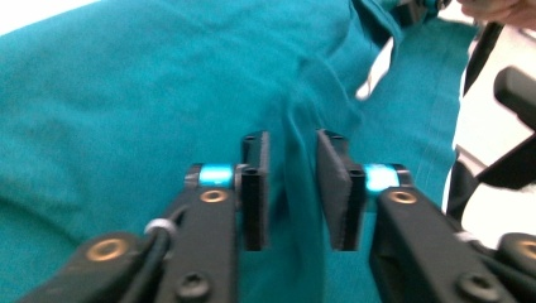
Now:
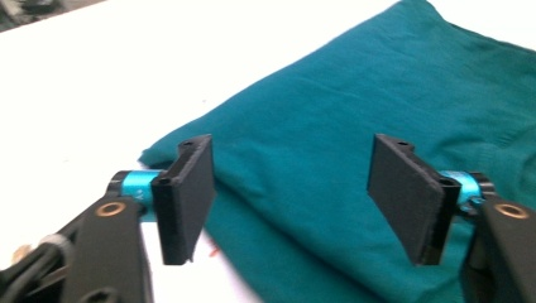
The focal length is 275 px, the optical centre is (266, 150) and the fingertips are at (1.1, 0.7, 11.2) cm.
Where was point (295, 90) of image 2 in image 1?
[147, 19]
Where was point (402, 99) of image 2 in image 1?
[299, 47]
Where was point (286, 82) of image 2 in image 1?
[132, 5]
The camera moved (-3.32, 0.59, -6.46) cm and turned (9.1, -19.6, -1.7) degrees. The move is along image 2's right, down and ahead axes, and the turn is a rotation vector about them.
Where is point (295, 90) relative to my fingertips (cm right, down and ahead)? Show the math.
In image 1: (147, 19)
Lens distortion: small
Without the rotation = (147, 19) rotated by (-9.1, 19.6, 1.7) degrees = (254, 75)
Shift in x = 254 - 295 = -41 px
Pixels from centre = 254 - 266 = -12 px
Depth = (focal length · move right - pixels from centre · move ahead) / shift = (275 · (-3.32) - (-12) · (-6.46)) / (-41) = (-913 - 77.52) / (-41) = -990.52 / (-41) = 24.2 cm
Right of the camera = (x - centre x) · depth / focal length = (295 - 266) · 24.2 / 275 = 2.6 cm
Down from the camera = (y - centre y) · depth / focal length = (90 - 150) · 24.2 / 275 = -5.3 cm
Offset = (right, down, depth) - fingertips = (2.6, -5.3, 24.2) - (1.1, 0.7, 11.2) = (1.5, -6.0, 13.0) cm
Between the fingers? no
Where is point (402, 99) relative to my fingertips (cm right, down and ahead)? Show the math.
In image 1: (299, 47)
Lens distortion: small
Without the rotation = (299, 47) rotated by (-9.1, 19.6, 1.7) degrees = (401, 89)
Shift in y = 89 - 99 = -10 px
Pixels from centre = 89 - 150 = -61 px
Depth = (focal length · move down - pixels from centre · move ahead) / shift = (275 · 0.59 - (-61) · (-6.46)) / (-10) = (162.25 - 394.06) / (-10) = -231.81 / (-10) = 23.2 cm
Right of the camera ≈ 11.6 cm
Down from the camera ≈ -4.4 cm
Offset = (right, down, depth) - fingertips = (11.6, -4.4, 23.2) - (1.1, 0.7, 11.2) = (10.5, -5.1, 12.0) cm
Between the fingers? no
